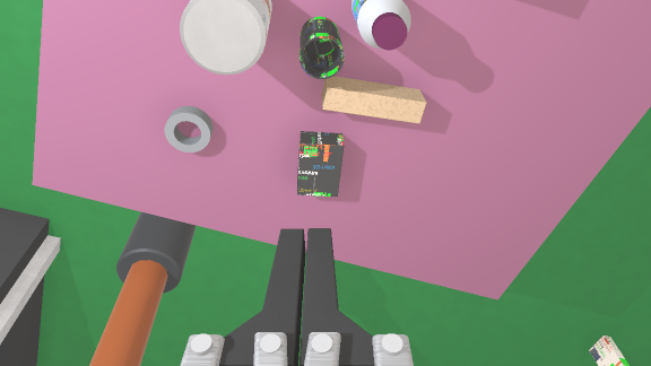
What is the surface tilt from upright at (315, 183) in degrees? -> 90
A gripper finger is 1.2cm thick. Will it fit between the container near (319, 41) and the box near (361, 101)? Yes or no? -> yes
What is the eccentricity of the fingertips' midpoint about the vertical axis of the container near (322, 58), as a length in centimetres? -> 6.9
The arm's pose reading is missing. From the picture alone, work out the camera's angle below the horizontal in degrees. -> 56
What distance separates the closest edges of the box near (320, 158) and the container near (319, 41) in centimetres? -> 9.7
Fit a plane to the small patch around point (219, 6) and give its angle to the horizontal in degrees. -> 0
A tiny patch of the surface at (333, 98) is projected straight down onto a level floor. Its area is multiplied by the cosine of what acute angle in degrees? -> 0
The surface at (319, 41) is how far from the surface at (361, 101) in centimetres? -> 8.0
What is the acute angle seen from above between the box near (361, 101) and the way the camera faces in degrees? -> 76
